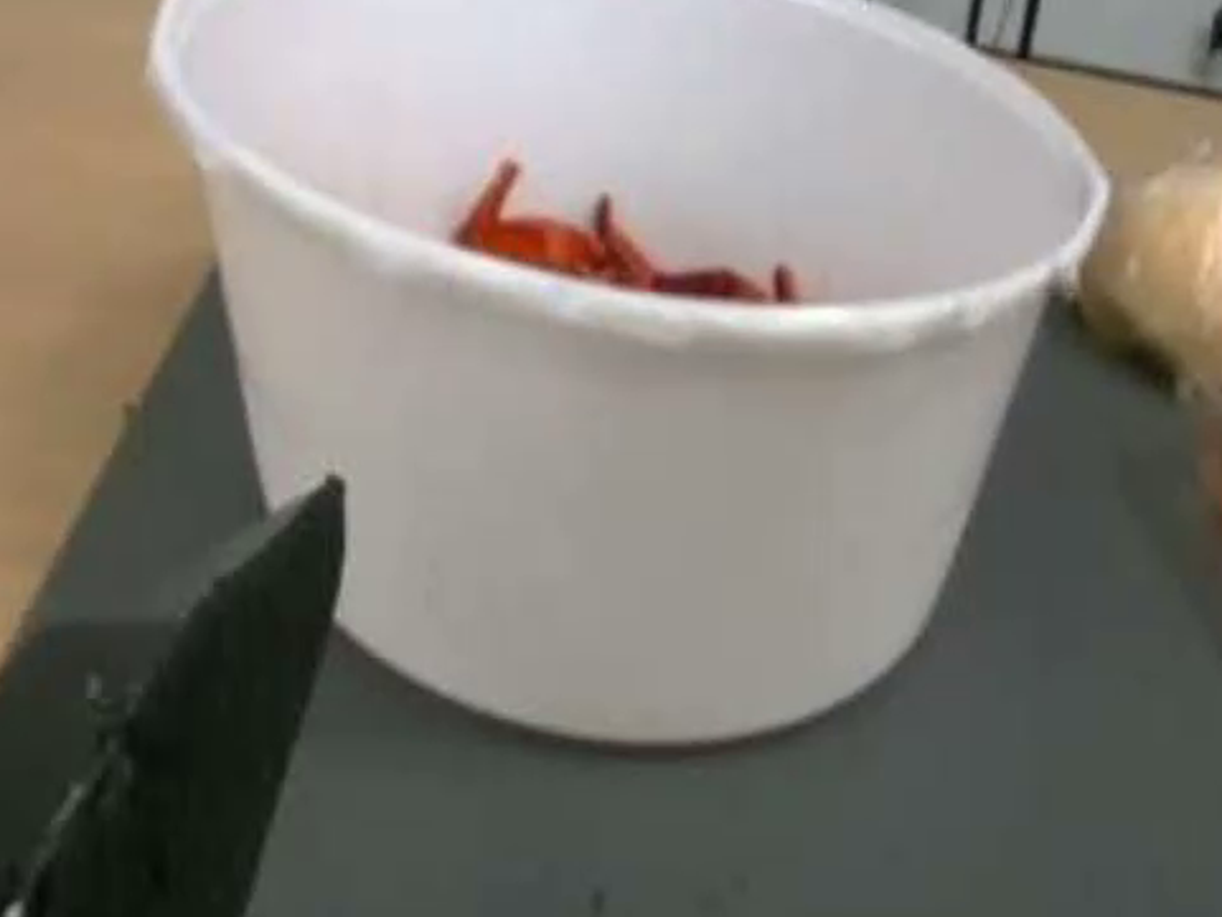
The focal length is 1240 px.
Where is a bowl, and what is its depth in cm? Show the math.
Pixel: (659, 522)
Edge pixels: (205, 176), (982, 475)
Span in the image = √((982 − 205)² + (475 − 176)²) = 833 px
Actual span ≈ 17.0 cm
Distance from the camera = focal length × actual span ÷ span in the image = 1240 × 17.0 ÷ 833 = 25.3 cm
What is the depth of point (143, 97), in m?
0.497
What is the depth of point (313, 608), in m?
0.119
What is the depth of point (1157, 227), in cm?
44.5
